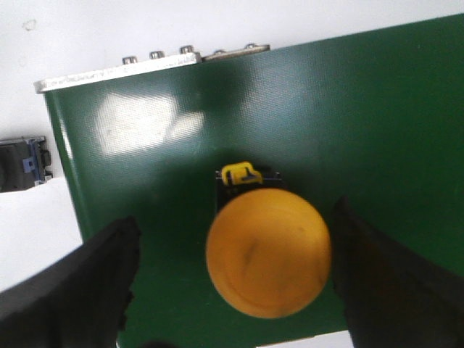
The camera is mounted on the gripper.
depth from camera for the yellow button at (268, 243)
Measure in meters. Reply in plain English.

The yellow button at (268, 243) lies at roughly 0.116m from the camera.

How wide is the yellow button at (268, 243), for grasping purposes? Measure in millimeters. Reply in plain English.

To fit around the yellow button at (268, 243), the fingers should spread 42mm.

